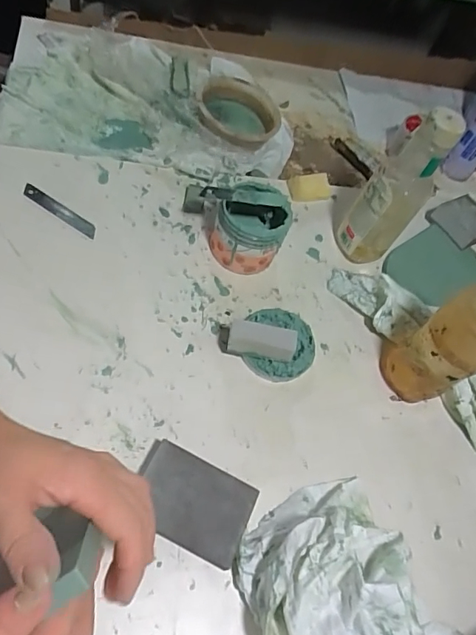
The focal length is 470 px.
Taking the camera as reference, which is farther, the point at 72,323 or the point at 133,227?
the point at 133,227

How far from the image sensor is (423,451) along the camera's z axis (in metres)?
0.507

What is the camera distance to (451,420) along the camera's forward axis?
0.532 meters

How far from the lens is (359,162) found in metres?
0.728

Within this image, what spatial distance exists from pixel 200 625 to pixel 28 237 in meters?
0.415

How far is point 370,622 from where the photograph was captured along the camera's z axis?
34.6cm

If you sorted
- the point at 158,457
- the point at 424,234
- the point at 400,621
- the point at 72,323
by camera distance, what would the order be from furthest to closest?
the point at 424,234 → the point at 72,323 → the point at 158,457 → the point at 400,621

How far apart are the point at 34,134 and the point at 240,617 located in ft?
1.962

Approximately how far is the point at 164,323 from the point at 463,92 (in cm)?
80.0

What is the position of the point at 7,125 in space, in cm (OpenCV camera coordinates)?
(-30.0, -25.0, 61.8)

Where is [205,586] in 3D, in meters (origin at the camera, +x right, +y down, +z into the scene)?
(-0.028, 0.226, 0.398)

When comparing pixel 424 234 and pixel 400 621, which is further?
pixel 424 234

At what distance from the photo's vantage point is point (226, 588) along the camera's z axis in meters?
0.400

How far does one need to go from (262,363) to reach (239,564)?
19.0 centimetres

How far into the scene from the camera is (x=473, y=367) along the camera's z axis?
0.439 m

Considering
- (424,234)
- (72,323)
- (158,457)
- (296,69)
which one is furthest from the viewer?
(296,69)

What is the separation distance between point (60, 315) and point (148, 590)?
266mm

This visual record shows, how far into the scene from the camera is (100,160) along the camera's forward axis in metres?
0.591

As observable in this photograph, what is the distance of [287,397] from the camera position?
19.76 inches

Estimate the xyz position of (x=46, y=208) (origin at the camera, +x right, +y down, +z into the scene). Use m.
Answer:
(-0.220, -0.125, 0.542)

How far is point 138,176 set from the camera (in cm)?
59.1

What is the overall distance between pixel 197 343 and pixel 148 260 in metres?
0.114

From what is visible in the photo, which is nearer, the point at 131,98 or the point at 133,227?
the point at 133,227
